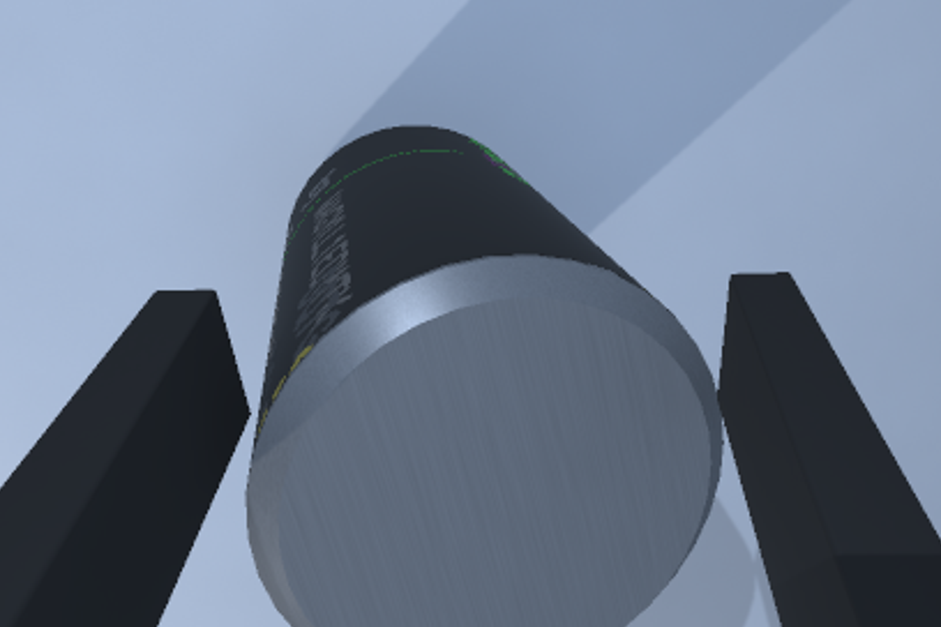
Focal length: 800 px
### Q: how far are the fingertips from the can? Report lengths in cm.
1.1 cm

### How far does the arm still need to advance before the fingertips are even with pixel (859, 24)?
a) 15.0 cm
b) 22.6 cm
a) 15.0 cm

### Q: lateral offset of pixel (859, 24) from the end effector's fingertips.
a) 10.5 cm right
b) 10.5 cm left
a) 10.5 cm right

